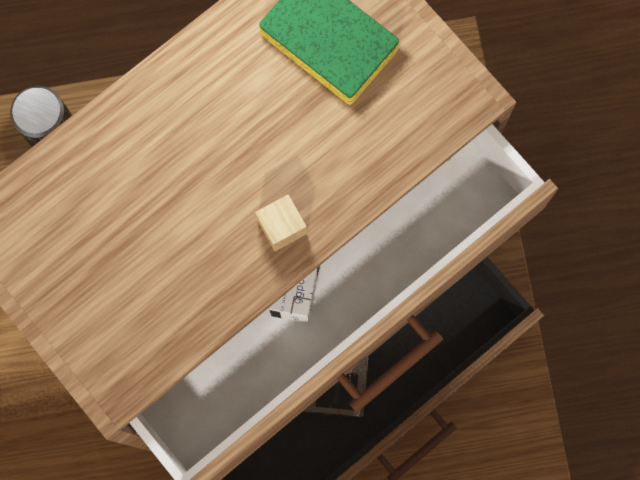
> How far away from the viewer does the surface at column 287, row 57 sit? Measure in metres.
1.20
> Report the depth value at the cube located at column 281, row 222. Measure in metres.
1.14
> The surface at column 519, row 96 or the sponge located at column 331, row 42: which one is nearer the camera?
sponge located at column 331, row 42
> the camera and the can located at column 38, row 113 more than 1 m apart? (yes/no)
Yes.
> How far off is the surface at column 149, row 25 from whoever took this picture? Measure in metres.
2.51
